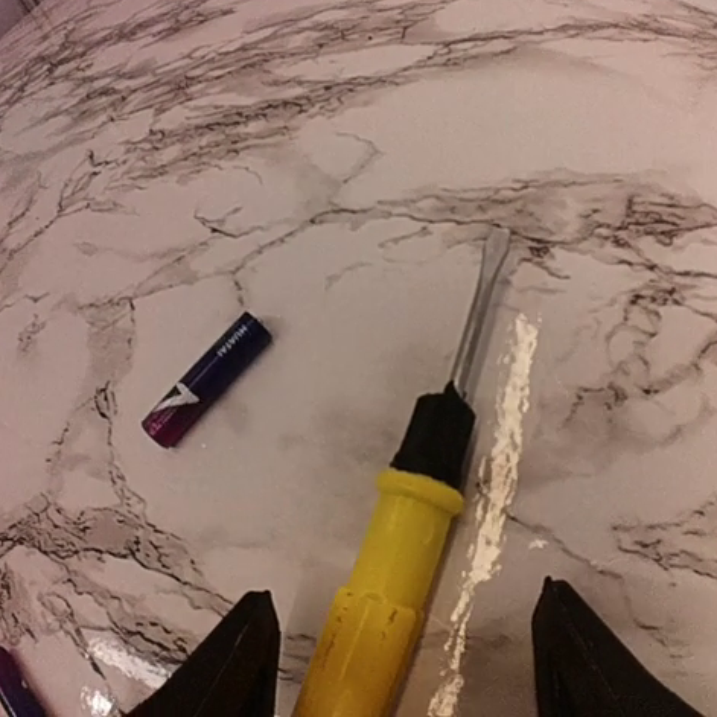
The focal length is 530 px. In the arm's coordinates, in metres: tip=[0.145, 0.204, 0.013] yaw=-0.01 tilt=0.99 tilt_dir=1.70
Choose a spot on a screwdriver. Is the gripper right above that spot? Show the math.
Screwdriver: pixel (366, 647)
Going straight down, the gripper lands at: (407, 610)
Offset right in the picture ≈ -0.007 m
Offset up in the picture ≈ -0.007 m
Picture right, in the arm's axes = (cos(yaw), sin(yaw)) = (cos(-0.01), sin(-0.01)) = (1.000, -0.010)
Picture up, in the arm's axes = (-sin(yaw), cos(yaw)) = (0.010, 1.000)
Move = offset right × picture right + offset up × picture up = -0.007 × (1.000, -0.010) + (-0.007) × (0.010, 1.000) = (-0.007, -0.007) m
Target = tip + move = (0.145, 0.204) + (-0.007, -0.007) = (0.138, 0.197) m
Distance to move = √((-0.007)² + (-0.007)²) = 0.010 m
Lined up (within 0.02 m)? 0.010 < 0.02, so yes
